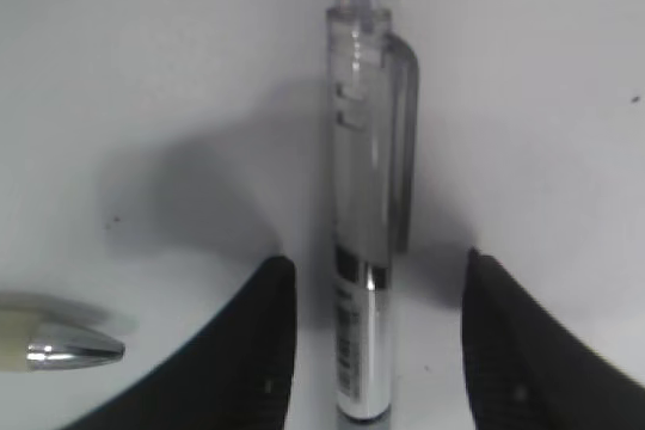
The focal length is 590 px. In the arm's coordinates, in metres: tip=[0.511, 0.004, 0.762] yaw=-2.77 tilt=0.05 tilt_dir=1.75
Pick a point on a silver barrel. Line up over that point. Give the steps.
Silver barrel: pixel (367, 235)
Spot straight below the gripper: (381, 297)
Offset right in the picture: about -0.004 m
Offset up in the picture: about 0.019 m
Picture right, in the arm's axes = (cos(yaw), sin(yaw)) = (cos(-2.77), sin(-2.77)) = (-0.932, -0.363)
Picture up, in the arm's axes = (-sin(yaw), cos(yaw)) = (0.363, -0.932)
Move = offset right * picture right + offset up * picture up = -0.004 * (-0.932, -0.363) + 0.019 * (0.363, -0.932) = (0.011, -0.016) m
Goal = tip + move = (0.511, 0.004) + (0.011, -0.016) = (0.522, -0.012) m
Length of the move = sqrt(0.011^2 + (-0.016)^2) = 0.019 m
Lined up to begin with (within 0.02 m)? 0.019 < 0.02, so yes
